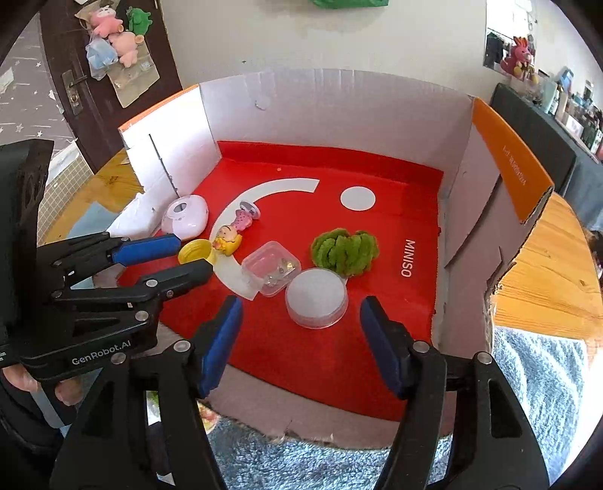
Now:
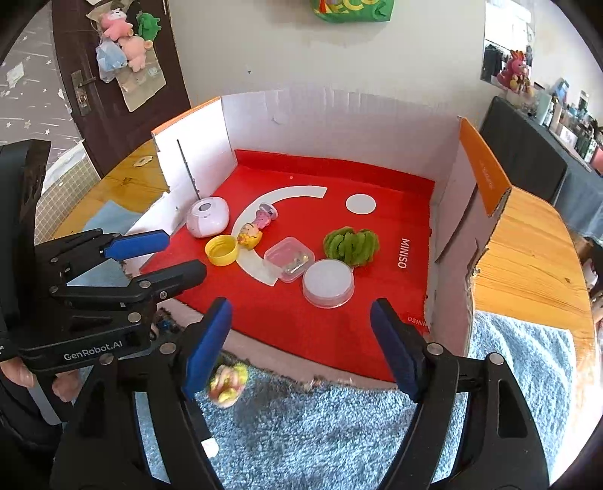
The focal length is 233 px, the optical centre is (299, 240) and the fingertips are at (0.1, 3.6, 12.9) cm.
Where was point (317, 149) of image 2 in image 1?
[308, 137]
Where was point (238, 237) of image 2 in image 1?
[214, 242]
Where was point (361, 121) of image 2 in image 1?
[357, 102]
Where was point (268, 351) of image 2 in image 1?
[244, 380]
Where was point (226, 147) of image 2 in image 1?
[208, 139]
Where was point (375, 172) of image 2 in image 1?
[374, 161]
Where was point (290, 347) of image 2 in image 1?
[269, 377]
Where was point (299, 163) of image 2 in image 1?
[289, 152]
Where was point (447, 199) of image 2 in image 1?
[458, 191]
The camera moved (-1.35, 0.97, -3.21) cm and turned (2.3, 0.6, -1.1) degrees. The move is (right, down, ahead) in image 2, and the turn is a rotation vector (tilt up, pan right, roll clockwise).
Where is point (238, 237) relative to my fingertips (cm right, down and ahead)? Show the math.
In image 1: (214, 242)
Lens distortion: too large to triangulate
Depth ~ 20.2 cm
Right of the camera = (x - centre x) * depth / focal length = (238 - 299) * 20.2 / 233 = -5.3 cm
Down from the camera = (y - centre y) * depth / focal length = (237 - 240) * 20.2 / 233 = -0.3 cm
From the fingertips = (right, down, depth) - fingertips = (-5.3, -0.3, 20.2) - (0.1, 3.6, 12.9) = (-5.4, -3.9, 7.3) cm
Between the fingers? no
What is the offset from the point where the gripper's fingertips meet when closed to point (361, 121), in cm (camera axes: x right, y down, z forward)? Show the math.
In image 1: (357, 102)
Lens distortion: too large to triangulate
Depth ~ 21.0 cm
Right of the camera ~ 6.3 cm
Down from the camera ~ -12.2 cm
From the fingertips = (right, down, depth) - fingertips = (6.3, -12.2, 21.0) - (0.1, 3.6, 12.9) = (6.2, -15.8, 8.1) cm
Between the fingers? no
